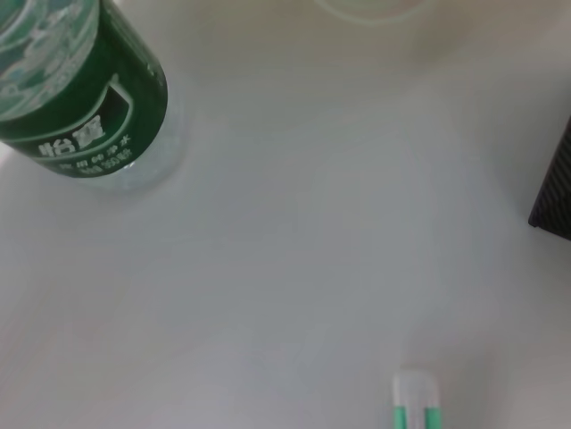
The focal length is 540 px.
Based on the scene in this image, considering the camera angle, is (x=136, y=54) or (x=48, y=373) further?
(x=48, y=373)

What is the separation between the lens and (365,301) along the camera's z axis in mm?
206

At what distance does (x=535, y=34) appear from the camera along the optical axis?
22.2 cm

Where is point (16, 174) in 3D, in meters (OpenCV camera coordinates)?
(-0.123, -0.018, 0.244)

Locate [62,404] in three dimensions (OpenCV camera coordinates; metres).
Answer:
(-0.091, 0.074, 0.216)

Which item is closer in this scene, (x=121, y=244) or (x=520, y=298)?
(x=520, y=298)

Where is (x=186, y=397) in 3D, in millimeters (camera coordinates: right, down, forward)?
(-40, 69, 208)

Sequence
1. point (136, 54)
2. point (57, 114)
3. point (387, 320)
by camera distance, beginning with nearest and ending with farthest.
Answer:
1. point (57, 114)
2. point (136, 54)
3. point (387, 320)

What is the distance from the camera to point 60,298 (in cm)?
22.6

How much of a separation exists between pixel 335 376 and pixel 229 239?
0.07m

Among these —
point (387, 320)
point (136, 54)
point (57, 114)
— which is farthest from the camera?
point (387, 320)

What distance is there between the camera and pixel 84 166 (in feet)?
0.62

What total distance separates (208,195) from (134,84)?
6.3cm

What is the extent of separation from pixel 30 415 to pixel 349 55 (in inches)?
7.73

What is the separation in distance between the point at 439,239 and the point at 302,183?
0.191 ft

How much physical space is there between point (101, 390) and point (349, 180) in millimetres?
129

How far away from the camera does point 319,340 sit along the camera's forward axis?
0.675ft

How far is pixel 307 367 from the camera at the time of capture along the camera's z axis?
0.20 meters

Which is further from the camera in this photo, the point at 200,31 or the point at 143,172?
the point at 200,31

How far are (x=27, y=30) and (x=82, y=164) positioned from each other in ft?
0.19

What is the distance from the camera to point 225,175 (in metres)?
0.23

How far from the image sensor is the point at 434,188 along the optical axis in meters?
0.21

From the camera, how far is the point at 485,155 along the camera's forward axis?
213mm
